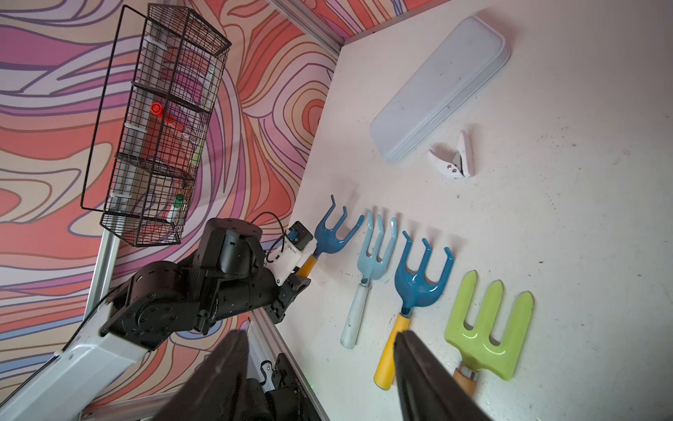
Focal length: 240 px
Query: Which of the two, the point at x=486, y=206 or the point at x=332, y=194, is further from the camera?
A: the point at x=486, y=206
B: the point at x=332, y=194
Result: B: the point at x=332, y=194
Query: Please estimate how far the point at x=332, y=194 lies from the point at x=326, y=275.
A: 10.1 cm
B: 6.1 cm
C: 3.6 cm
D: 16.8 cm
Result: D: 16.8 cm
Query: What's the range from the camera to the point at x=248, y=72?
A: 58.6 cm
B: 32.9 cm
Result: A: 58.6 cm
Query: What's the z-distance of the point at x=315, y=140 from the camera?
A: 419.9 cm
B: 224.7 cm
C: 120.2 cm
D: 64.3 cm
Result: D: 64.3 cm
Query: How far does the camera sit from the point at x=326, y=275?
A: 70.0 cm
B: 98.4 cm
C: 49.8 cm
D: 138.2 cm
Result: C: 49.8 cm
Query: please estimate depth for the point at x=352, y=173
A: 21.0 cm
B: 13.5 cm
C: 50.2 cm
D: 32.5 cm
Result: C: 50.2 cm
